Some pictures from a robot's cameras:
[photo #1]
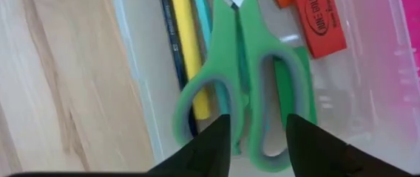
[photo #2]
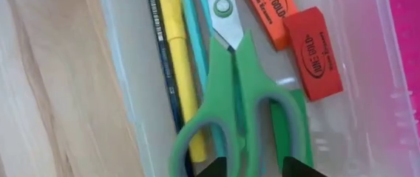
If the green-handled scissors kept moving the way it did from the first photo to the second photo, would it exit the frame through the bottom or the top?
the bottom
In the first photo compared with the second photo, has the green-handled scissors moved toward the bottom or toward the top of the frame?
toward the top
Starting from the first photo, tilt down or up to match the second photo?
up
